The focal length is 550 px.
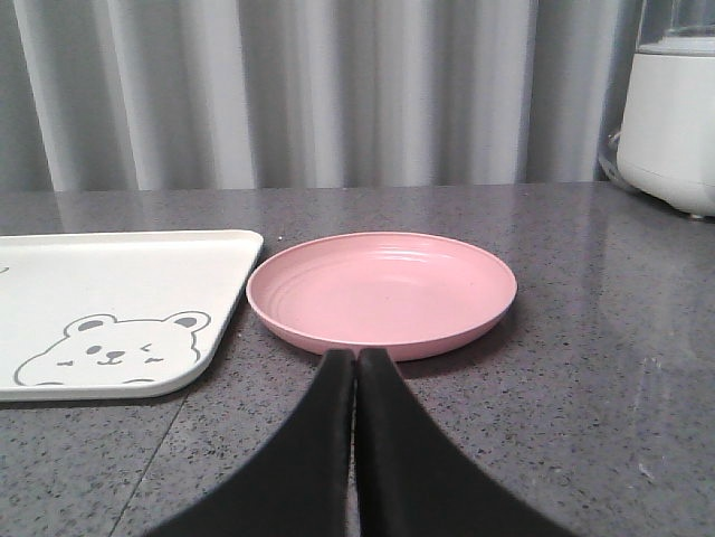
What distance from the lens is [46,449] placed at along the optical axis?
288 millimetres

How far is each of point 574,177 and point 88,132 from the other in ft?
2.253

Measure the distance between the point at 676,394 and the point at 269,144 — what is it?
0.597m

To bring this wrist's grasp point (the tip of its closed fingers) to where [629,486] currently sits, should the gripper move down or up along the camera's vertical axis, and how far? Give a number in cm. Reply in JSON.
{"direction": "down", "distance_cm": 7.6}

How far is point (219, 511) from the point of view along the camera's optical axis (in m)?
0.062

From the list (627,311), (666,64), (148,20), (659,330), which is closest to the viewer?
(659,330)

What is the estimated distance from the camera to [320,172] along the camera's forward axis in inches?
30.59

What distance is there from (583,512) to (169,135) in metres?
0.702

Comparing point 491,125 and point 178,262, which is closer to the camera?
point 178,262

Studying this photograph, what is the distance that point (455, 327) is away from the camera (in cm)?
37.6

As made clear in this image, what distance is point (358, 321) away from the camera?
391 mm

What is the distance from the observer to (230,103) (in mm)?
740

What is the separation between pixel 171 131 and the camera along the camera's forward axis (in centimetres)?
77.8

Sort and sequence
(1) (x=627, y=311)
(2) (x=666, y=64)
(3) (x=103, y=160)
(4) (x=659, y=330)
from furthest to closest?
(3) (x=103, y=160), (2) (x=666, y=64), (1) (x=627, y=311), (4) (x=659, y=330)

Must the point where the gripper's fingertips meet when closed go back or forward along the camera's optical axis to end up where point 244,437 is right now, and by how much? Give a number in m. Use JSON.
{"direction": "forward", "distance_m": 0.171}

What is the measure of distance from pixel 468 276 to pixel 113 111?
1.937ft

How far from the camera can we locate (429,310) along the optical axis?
1.320 ft

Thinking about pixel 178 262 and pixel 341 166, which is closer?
pixel 178 262

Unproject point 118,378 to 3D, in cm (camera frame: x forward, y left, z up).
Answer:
(33.8, 14.4, -7.7)

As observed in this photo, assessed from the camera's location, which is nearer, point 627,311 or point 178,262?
point 627,311

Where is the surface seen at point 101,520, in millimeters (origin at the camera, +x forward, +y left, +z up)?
(245, 113, -118)

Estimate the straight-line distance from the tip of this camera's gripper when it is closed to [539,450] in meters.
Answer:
0.193

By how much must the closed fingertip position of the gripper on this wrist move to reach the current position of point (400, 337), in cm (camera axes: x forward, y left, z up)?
(24.8, -2.8, -2.7)

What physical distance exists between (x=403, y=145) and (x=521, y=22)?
0.208 m

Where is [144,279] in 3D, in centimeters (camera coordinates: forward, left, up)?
(47.3, 18.1, -2.4)

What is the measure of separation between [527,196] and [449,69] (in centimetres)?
19.8

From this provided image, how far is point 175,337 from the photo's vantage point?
0.380 meters
